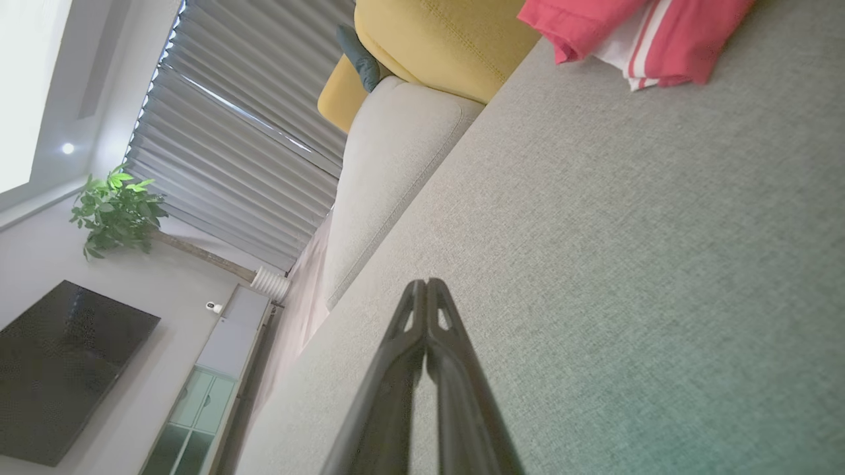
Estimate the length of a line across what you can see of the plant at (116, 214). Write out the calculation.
Physical span ≈ 75.9 cm
Edge pixels: (81, 228), (163, 197)
Span in pixels = sqrt((163 - 81)^2 + (228 - 197)^2) = 88 px
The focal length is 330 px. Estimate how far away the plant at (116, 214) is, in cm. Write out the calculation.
Depth = focal length * physical span / span in pixels = 330 * 75.9 / 88 = 284.6 cm
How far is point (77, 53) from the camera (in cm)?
243.1
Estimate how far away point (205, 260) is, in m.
3.461
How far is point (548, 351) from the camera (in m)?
0.162
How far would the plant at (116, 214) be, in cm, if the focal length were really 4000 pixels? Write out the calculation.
Depth = focal length * physical span / span in pixels = 4000 * 75.9 / 88 = 3450.0 cm
